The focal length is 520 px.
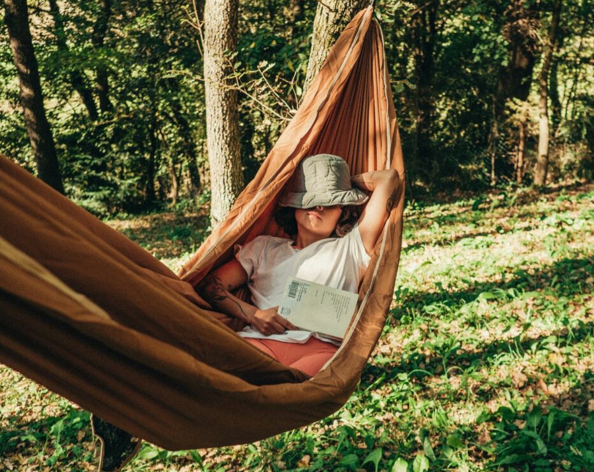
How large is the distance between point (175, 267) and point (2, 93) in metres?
5.42

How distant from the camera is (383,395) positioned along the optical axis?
8.28 ft

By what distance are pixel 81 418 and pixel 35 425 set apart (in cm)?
25

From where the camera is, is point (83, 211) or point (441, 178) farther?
point (441, 178)

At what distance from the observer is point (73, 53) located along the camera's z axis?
7049 mm

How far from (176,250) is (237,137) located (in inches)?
95.5

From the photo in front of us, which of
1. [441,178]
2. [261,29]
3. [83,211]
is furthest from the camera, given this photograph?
[441,178]

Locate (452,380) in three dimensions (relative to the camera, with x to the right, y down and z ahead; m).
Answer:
(0.76, 0.70, 2.54)

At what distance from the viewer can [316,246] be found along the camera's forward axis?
7.47 ft

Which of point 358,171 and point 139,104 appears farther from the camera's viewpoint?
point 139,104

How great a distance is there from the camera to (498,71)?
794cm

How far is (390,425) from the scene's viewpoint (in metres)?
2.31

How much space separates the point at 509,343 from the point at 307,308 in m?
1.30

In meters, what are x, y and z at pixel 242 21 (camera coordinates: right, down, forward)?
(-0.72, -2.86, 6.96)

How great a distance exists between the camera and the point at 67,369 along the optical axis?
44.8 inches

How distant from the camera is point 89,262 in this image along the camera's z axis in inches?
43.8

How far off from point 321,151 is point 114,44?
21.1 feet

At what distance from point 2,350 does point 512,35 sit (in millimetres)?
7284

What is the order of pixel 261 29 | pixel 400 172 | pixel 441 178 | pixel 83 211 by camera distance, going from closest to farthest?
pixel 83 211 < pixel 400 172 < pixel 261 29 < pixel 441 178

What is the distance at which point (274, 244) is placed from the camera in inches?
93.4

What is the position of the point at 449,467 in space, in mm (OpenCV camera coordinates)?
(586, 892, 2016)

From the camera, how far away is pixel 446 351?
108 inches
